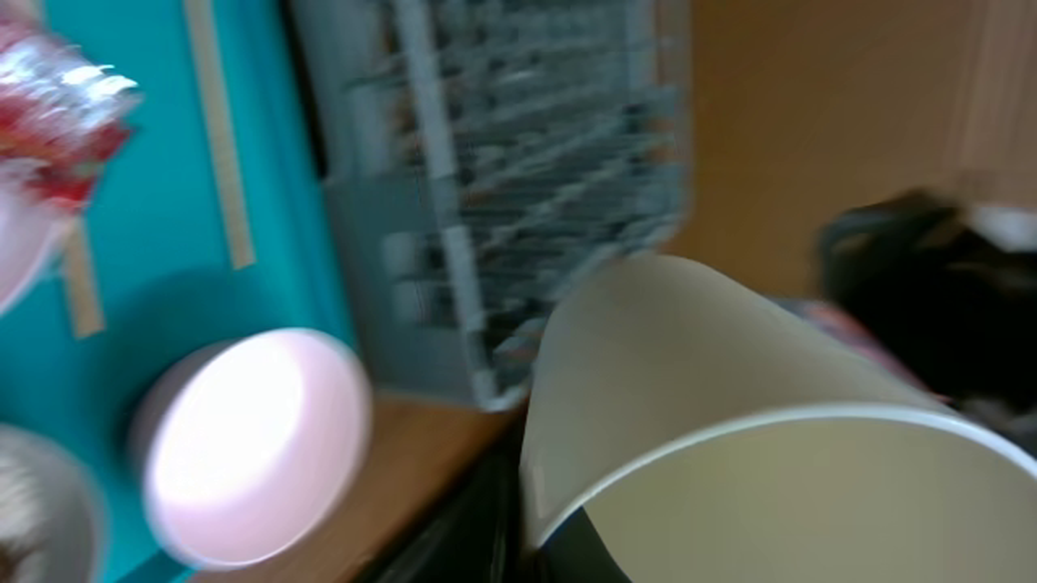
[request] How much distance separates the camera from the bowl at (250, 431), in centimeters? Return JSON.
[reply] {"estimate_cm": 29.4}
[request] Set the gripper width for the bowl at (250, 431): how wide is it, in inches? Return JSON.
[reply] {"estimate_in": 4.8}
